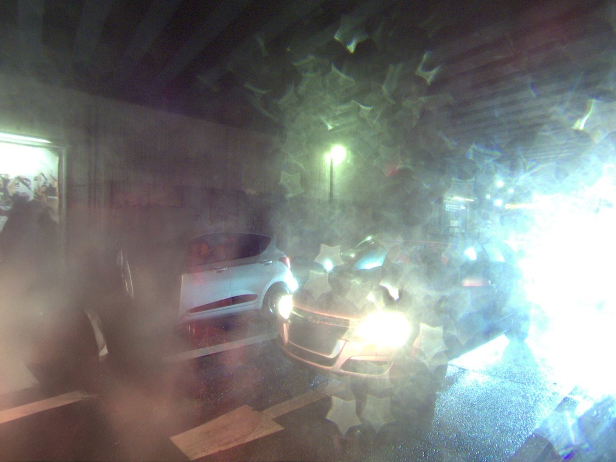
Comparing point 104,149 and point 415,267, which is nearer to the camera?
point 415,267

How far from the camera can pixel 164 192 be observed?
11316 mm

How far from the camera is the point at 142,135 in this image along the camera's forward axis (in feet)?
35.4

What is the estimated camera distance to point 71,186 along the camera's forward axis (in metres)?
9.51

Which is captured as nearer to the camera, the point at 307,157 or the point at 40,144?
the point at 40,144

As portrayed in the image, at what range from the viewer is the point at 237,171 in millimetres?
13176

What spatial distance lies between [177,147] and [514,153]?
17113 mm

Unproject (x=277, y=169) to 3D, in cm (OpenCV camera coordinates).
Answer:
(-120, -227, 1450)

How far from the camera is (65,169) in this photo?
30.5 feet

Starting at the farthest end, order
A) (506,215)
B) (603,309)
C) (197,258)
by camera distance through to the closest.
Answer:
(506,215), (603,309), (197,258)

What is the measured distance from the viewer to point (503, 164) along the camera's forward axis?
78.0ft

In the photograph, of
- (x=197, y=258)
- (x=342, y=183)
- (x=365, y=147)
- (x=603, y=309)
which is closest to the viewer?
(x=197, y=258)

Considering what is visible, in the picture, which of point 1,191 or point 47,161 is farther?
point 47,161

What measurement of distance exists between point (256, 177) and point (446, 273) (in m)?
10.4

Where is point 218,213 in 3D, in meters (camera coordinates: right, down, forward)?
(-3.02, -0.57, 12.74)

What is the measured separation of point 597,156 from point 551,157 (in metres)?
2.04

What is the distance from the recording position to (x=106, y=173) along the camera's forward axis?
10.1 meters

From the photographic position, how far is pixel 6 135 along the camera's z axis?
8.36 metres

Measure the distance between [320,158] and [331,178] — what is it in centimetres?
103

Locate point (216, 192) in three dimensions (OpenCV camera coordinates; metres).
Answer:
(-3.05, -1.23, 12.59)

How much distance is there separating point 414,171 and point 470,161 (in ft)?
12.4

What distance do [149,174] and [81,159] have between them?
6.05ft

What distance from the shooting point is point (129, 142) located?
34.5 ft
